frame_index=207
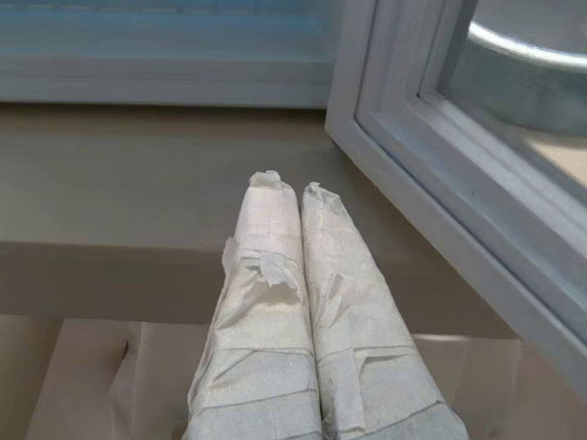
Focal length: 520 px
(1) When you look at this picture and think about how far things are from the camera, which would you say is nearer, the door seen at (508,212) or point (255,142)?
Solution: I'd say the door seen at (508,212).
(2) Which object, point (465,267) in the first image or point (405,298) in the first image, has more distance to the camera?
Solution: The more distant is point (405,298) in the first image.
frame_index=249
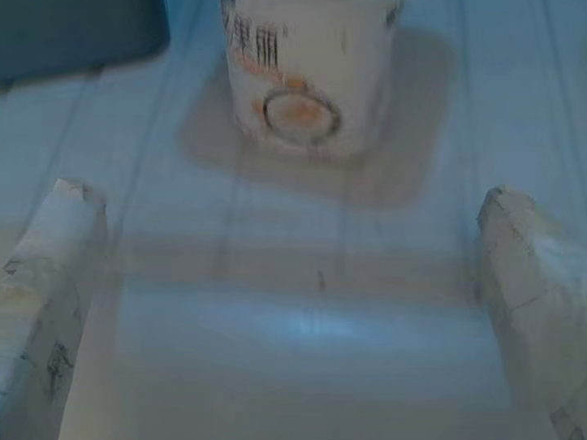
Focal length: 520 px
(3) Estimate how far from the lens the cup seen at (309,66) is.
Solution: Around 13.1 cm.
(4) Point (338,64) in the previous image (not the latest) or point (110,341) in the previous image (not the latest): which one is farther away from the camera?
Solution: Point (110,341) in the previous image (not the latest) is the farther one.
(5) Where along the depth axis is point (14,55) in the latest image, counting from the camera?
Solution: Roughly 17.1 cm from the viewpoint.
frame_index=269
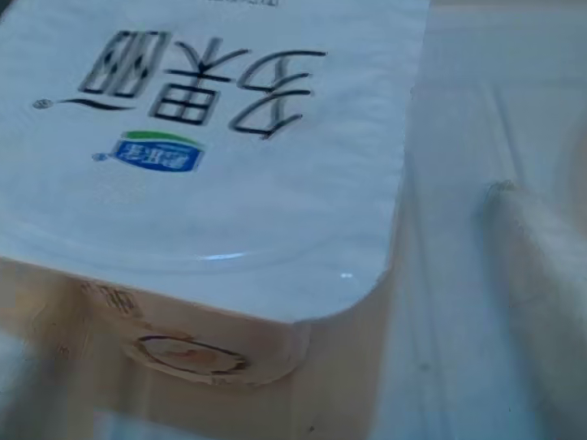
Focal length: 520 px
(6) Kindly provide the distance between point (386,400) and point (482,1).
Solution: roughly 13.1 cm
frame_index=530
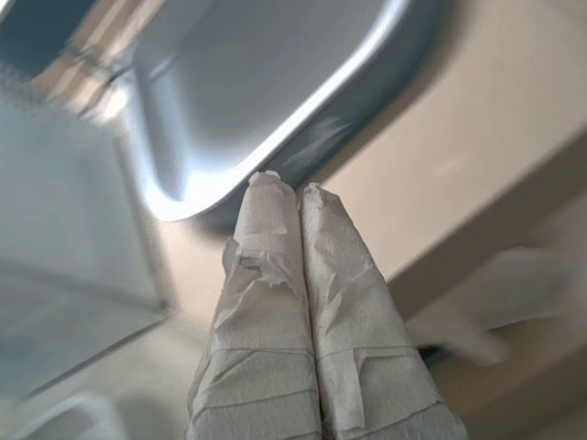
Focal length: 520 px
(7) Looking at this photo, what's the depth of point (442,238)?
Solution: It's roughly 38.0 cm from the lens.
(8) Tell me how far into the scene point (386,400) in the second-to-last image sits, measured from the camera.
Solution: Its depth is about 11.2 cm.
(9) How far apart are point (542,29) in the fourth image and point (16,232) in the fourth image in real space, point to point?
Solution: 44.2 cm or so.
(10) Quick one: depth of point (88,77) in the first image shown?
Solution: 36.6 cm.
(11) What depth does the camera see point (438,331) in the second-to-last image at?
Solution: 11.9 cm.
